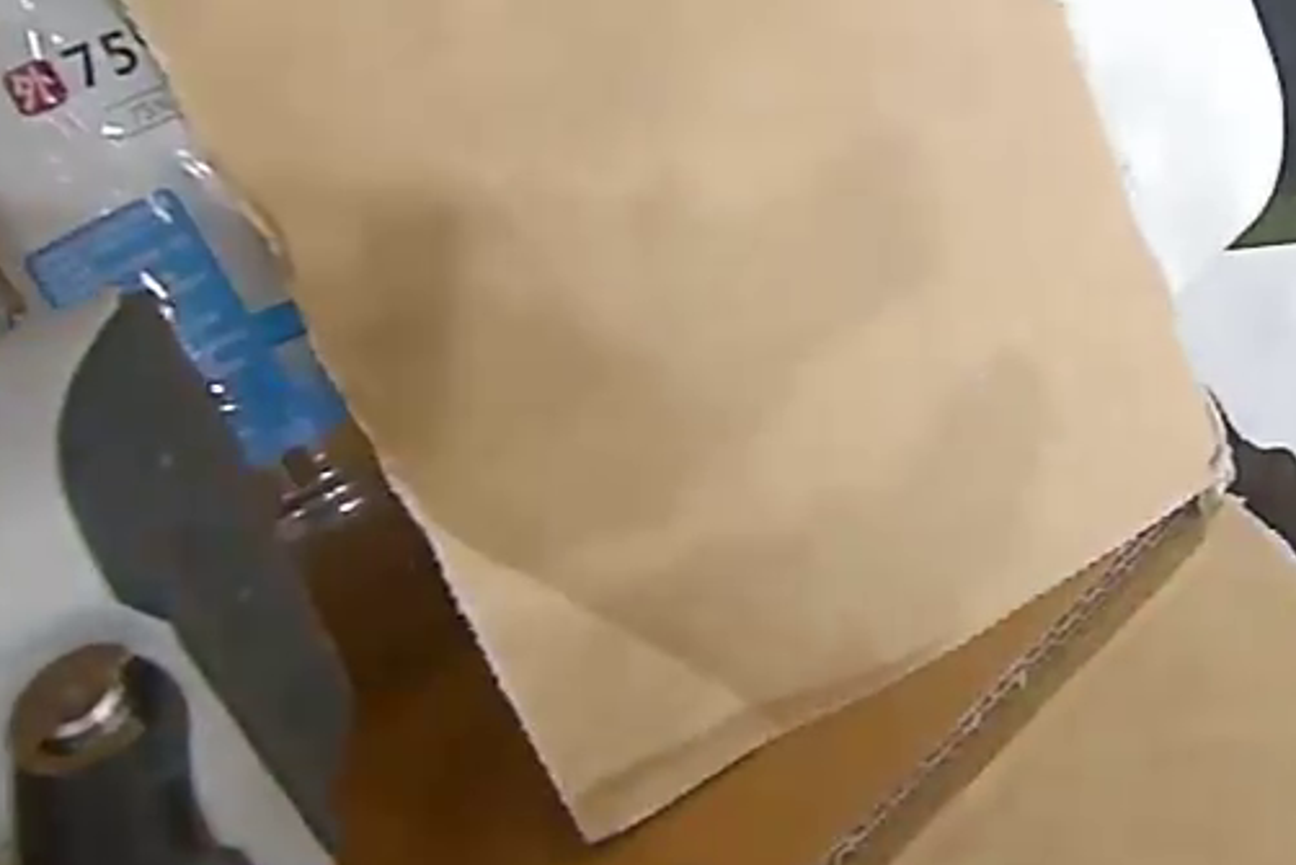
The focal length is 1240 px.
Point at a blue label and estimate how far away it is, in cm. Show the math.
Location: (251, 362)
Edges: (84, 225), (317, 443)
Size in the image = sqrt((317 - 84)**2 + (443 - 225)**2) = 319 px
Physical size ~ 4.9 cm
Distance = focal length * physical size / size in the image = 1240 * 4.9 / 319 = 19.0 cm
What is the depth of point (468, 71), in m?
0.15
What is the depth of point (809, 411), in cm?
17.7
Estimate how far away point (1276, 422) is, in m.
1.59
